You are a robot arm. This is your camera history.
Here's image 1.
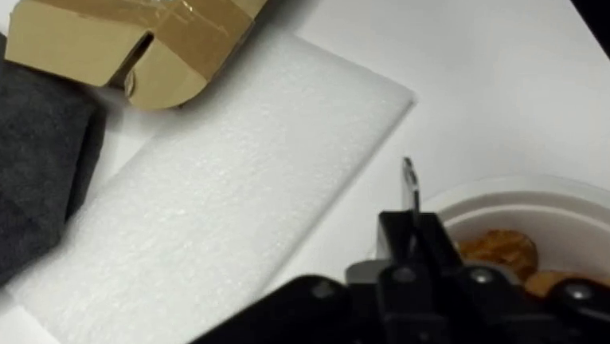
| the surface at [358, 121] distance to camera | 0.348 meters. |
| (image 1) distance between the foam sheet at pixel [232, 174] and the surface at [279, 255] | 0.057 meters. |
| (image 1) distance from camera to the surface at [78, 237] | 0.321 meters. |
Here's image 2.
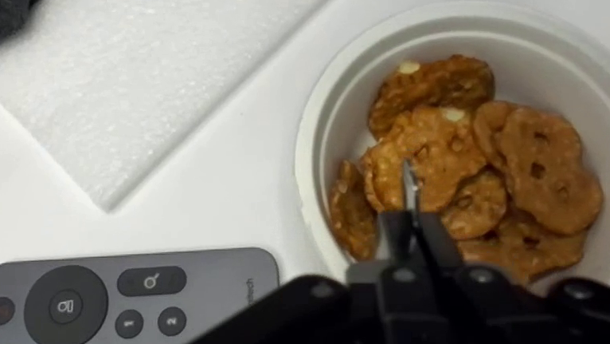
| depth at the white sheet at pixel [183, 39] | 0.316 meters. |
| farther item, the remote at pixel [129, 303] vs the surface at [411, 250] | The remote at pixel [129, 303]. |
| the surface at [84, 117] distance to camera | 0.301 meters. |
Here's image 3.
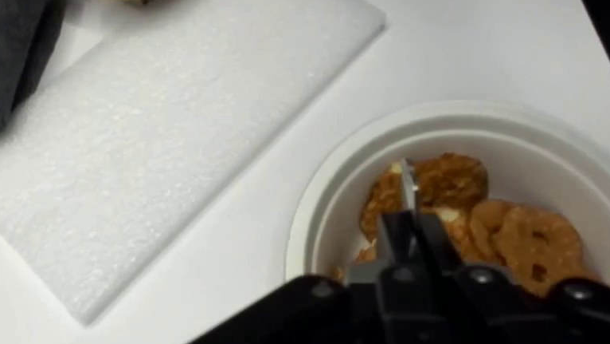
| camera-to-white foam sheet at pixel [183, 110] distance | 0.317 meters. |
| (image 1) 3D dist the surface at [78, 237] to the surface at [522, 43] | 0.296 meters. |
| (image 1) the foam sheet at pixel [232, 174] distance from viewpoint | 0.336 meters. |
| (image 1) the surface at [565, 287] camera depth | 0.121 meters. |
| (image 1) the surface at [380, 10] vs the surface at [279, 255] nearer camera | The surface at [279, 255]. |
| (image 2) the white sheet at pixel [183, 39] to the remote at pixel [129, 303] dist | 0.141 meters. |
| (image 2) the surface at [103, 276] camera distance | 0.277 meters. |
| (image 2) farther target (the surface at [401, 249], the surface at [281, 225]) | The surface at [281, 225]. |
